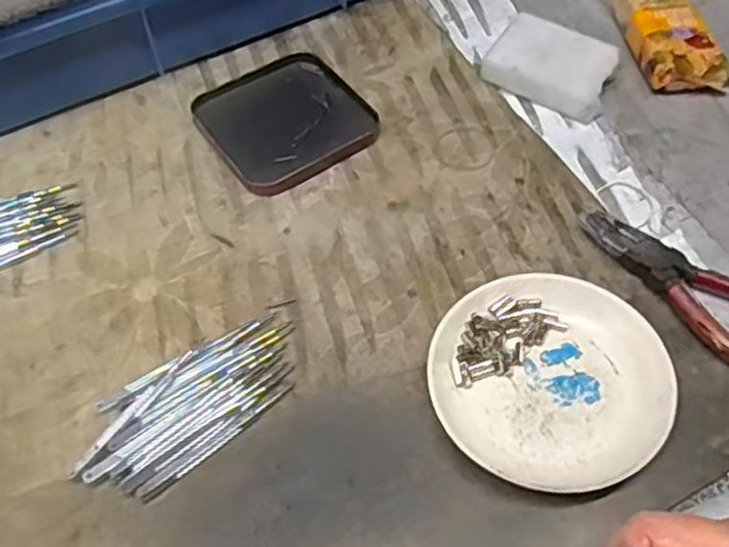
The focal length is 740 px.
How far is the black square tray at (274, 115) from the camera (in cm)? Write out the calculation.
Edge pixels: (217, 154), (352, 88)
Actual size ≈ 10.3 cm
Apparent size = sqrt((352 - 217)^2 + (154 - 88)^2) = 150 px
Distance = focal length * actual size / apparent size = 740 * 10.3 / 150 = 50.8 cm
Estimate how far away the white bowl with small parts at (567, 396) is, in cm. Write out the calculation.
Edge pixels: (427, 382), (678, 384)
Actual size ≈ 12.8 cm
Apparent size = sqrt((678 - 427)^2 + (384 - 382)^2) = 251 px
Distance = focal length * actual size / apparent size = 740 * 12.8 / 251 = 37.7 cm
